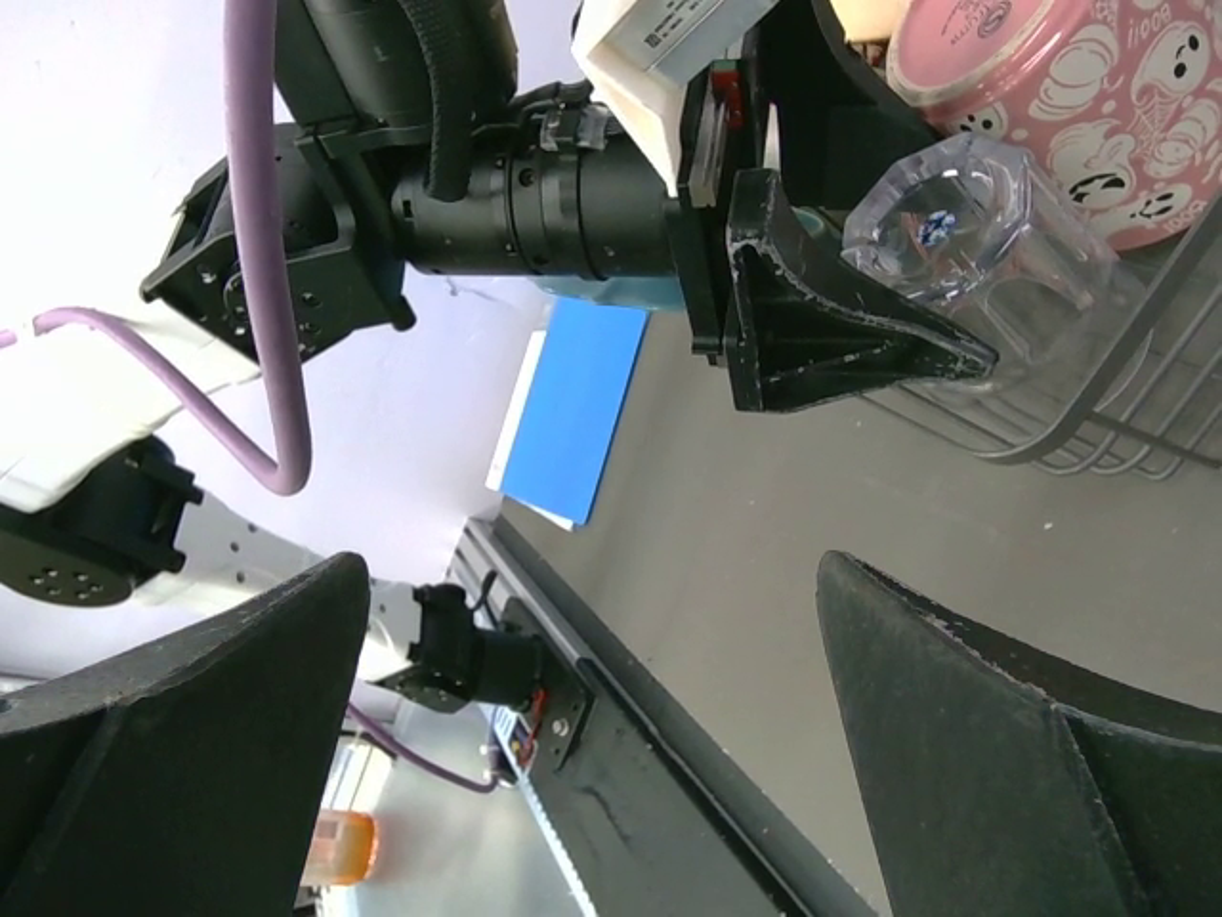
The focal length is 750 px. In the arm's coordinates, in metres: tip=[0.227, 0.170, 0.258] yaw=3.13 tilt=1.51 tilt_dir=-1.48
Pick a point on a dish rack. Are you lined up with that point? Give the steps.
Dish rack: pixel (1142, 415)
Where the gripper would land if it went straight down: (1164, 735)
Error right in the picture ≈ 0.039 m (measured parallel to the ground, though from here the point appears left of the landing spot)
Error up in the picture ≈ 0.117 m
Picture right, in the arm's axes = (cos(yaw), sin(yaw)) = (cos(3.13), sin(3.13)) = (-1.000, 0.012)
Picture up, in the arm's axes = (-sin(yaw), cos(yaw)) = (-0.012, -1.000)
Move = error right × picture right + error up × picture up = 0.039 × (-1.000, 0.012) + 0.117 × (-0.012, -1.000) = (-0.040, -0.117) m
Target = tip + move = (0.227, 0.170) + (-0.040, -0.117) = (0.187, 0.053) m
Length of the move = √((-0.040)² + (-0.117)²) = 0.124 m
Lined up (within 0.02 m)? 0.124 ≥ 0.02, so no
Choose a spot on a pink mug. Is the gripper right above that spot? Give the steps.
Pink mug: pixel (1104, 86)
Where the gripper would land if it went straight down: (1164, 735)
Error right in the picture ≈ 0.096 m (measured parallel to the ground, though from here the point appears left of the landing spot)
Error up in the picture ≈ 0.157 m
Picture right, in the arm's axes = (cos(yaw), sin(yaw)) = (cos(3.13), sin(3.13)) = (-1.000, 0.012)
Picture up, in the arm's axes = (-sin(yaw), cos(yaw)) = (-0.012, -1.000)
Move = error right × picture right + error up × picture up = 0.096 × (-1.000, 0.012) + 0.157 × (-0.012, -1.000) = (-0.098, -0.156) m
Target = tip + move = (0.227, 0.170) + (-0.098, -0.156) = (0.129, 0.014) m
Length of the move = √((-0.098)² + (-0.156)²) = 0.184 m
Lined up (within 0.02 m)? 0.184 ≥ 0.02, so no
